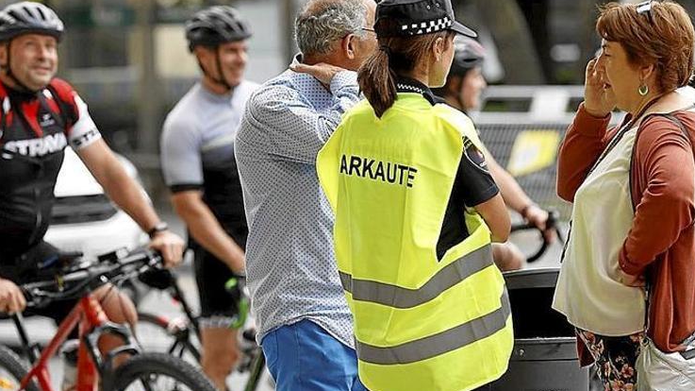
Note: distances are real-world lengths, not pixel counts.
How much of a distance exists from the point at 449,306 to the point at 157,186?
2944 cm

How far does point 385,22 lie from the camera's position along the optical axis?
8055 mm

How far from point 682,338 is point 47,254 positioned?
4.35 metres

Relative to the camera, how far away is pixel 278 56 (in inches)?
1416

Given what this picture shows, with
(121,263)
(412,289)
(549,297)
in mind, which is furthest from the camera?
(121,263)

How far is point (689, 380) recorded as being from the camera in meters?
8.05

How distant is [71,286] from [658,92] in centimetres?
374

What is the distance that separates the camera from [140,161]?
1474 inches

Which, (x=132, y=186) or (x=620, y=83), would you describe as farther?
(x=132, y=186)

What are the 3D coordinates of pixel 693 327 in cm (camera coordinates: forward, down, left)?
(808, 32, -85)

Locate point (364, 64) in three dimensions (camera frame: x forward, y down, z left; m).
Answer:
(8.19, -0.33, -0.04)

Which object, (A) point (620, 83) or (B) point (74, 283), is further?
(B) point (74, 283)

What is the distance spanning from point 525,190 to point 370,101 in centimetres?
1979

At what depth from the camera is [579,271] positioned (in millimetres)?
8197

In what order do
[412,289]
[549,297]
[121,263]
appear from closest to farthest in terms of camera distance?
[412,289], [549,297], [121,263]

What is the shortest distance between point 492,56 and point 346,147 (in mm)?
37646

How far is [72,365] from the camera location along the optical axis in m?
12.0

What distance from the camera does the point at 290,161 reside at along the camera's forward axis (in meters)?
9.09

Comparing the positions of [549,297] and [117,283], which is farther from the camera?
[117,283]

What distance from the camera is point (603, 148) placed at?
8.92 m

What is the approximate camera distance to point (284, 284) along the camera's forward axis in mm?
9093

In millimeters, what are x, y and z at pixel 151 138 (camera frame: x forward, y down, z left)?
(37713, -656, 2254)

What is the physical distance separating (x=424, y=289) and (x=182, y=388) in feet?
10.3
